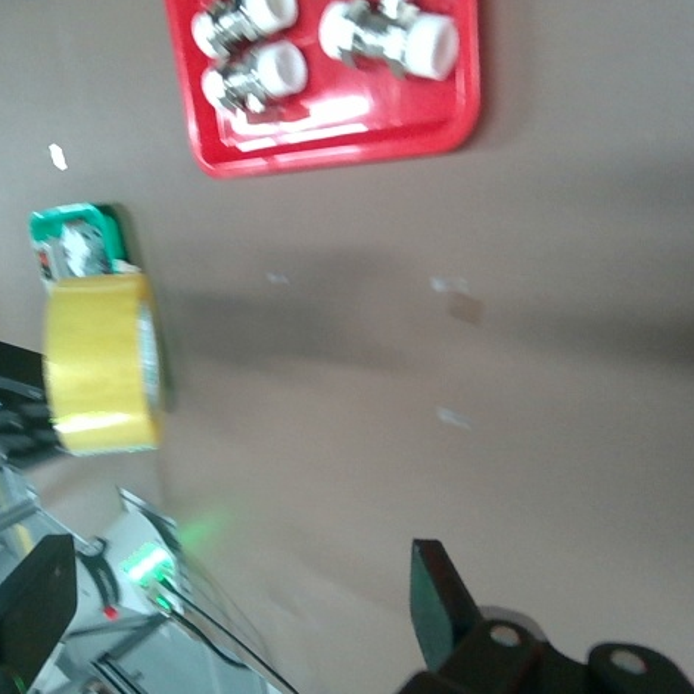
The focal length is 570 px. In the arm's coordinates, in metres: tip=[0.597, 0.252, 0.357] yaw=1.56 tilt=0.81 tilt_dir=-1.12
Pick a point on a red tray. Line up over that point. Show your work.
Red tray: pixel (352, 115)
Going straight down, the gripper lands at: (614, 263)
Error right in the picture ≈ -0.232 m
Error up in the picture ≈ 0.089 m
Picture right, in the arm's axes = (cos(yaw), sin(yaw)) = (cos(1.56), sin(1.56)) = (0.011, 1.000)
Picture up, in the arm's axes = (-sin(yaw), cos(yaw)) = (-1.000, 0.011)
Move = error right * picture right + error up * picture up = -0.232 * (0.011, 1.000) + 0.089 * (-1.000, 0.011) = (-0.092, -0.231) m
Goal = tip + move = (0.597, 0.252) + (-0.092, -0.231) = (0.505, 0.021) m
Length of the move = sqrt((-0.092)^2 + (-0.231)^2) = 0.249 m
Lined up already (within 0.02 m)? 0.249 >= 0.02, so no
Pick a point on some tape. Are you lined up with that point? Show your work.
Tape: pixel (124, 366)
Going straight down, the gripper lands at: (614, 263)
Error right in the picture ≈ -0.204 m
Error up in the picture ≈ -0.045 m
Picture right, in the arm's axes = (cos(yaw), sin(yaw)) = (cos(1.56), sin(1.56)) = (0.011, 1.000)
Picture up, in the arm's axes = (-sin(yaw), cos(yaw)) = (-1.000, 0.011)
Move = error right * picture right + error up * picture up = -0.204 * (0.011, 1.000) + (-0.045) * (-1.000, 0.011) = (0.043, -0.204) m
Goal = tip + move = (0.597, 0.252) + (0.043, -0.204) = (0.640, 0.048) m
Length of the move = sqrt(0.043^2 + (-0.204)^2) = 0.208 m
Lined up (within 0.02 m)? 0.208 >= 0.02, so no
